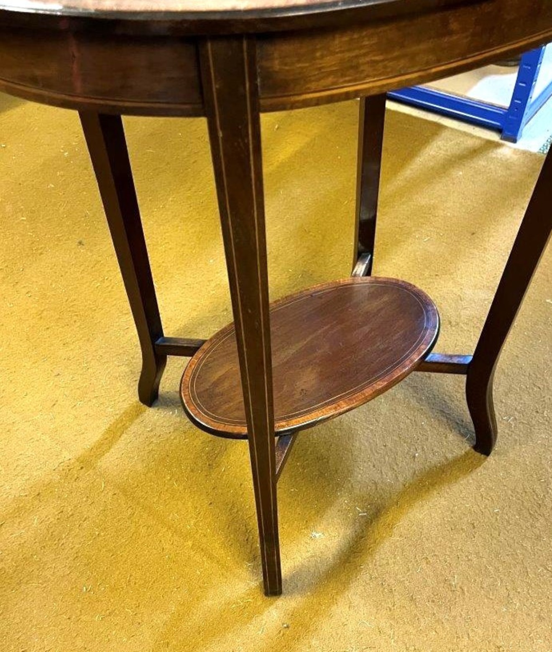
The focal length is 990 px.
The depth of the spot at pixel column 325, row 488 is 1.44 m.
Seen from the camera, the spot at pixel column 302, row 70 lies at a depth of 0.91 m.
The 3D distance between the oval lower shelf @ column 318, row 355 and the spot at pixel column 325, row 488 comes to 0.20 m.
